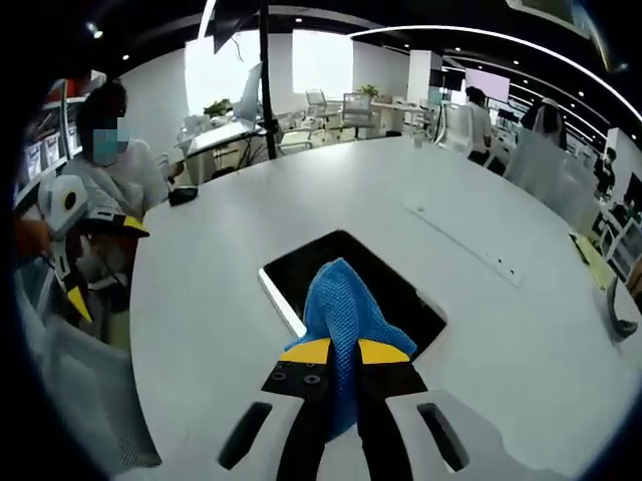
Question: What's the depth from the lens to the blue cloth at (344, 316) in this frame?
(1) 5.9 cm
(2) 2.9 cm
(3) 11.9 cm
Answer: (3)

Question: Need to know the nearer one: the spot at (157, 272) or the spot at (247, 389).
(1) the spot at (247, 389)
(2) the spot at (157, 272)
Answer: (1)

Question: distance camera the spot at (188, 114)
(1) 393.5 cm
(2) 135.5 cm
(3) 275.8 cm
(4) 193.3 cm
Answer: (3)

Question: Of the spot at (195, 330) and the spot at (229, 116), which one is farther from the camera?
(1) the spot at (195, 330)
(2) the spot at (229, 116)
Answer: (2)

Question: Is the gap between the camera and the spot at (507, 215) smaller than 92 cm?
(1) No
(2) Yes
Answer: (2)

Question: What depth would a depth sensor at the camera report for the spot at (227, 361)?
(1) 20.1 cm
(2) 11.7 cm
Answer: (1)

